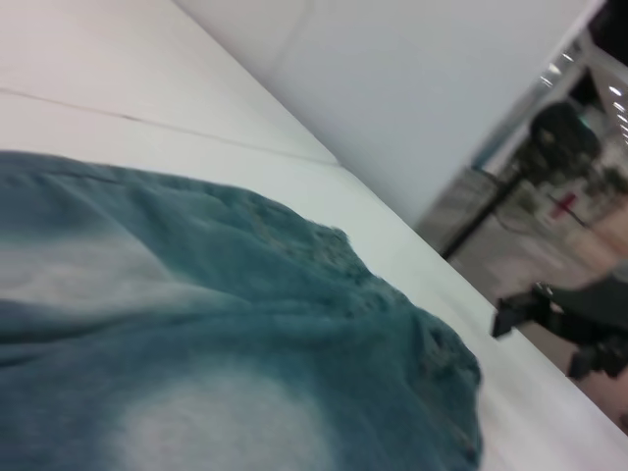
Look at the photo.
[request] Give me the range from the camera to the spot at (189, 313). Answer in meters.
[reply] Somewhere near 0.356 meters.
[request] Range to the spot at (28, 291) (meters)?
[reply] 0.306 meters or so.
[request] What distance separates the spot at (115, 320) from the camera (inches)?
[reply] 12.4 inches from the camera.
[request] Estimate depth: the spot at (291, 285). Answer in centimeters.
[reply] Close to 49.1 centimeters.
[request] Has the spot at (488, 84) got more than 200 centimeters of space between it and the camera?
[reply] No.
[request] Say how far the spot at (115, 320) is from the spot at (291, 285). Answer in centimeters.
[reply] Around 19.7 centimeters, point to point.
